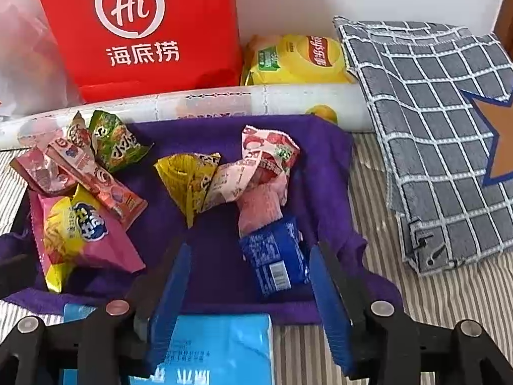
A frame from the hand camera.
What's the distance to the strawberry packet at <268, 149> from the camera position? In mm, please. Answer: 303
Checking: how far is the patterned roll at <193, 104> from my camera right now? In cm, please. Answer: 33.2
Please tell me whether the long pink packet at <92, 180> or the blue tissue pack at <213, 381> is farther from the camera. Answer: long pink packet
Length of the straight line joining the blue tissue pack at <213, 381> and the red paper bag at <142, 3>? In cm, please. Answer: 34.3
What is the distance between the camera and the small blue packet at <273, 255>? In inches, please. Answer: 9.4
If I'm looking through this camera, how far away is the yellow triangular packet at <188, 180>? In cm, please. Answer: 26.6
